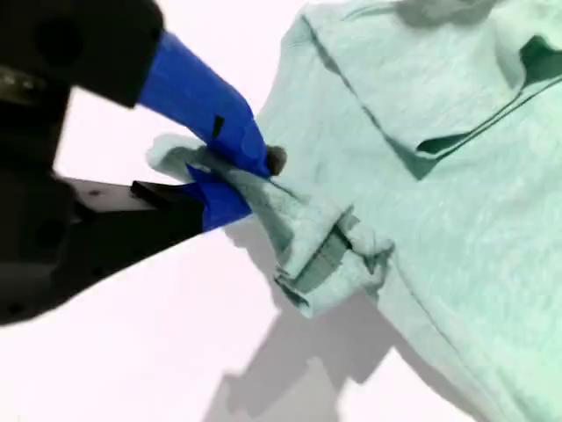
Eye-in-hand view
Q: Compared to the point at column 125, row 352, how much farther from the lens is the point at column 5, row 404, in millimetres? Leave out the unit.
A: 46
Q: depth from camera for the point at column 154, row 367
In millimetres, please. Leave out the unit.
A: 186
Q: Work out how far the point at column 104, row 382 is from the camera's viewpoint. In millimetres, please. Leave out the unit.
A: 203
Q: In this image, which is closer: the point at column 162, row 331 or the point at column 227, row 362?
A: point at column 227, row 362
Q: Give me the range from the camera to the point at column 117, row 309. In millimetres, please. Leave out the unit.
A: 217
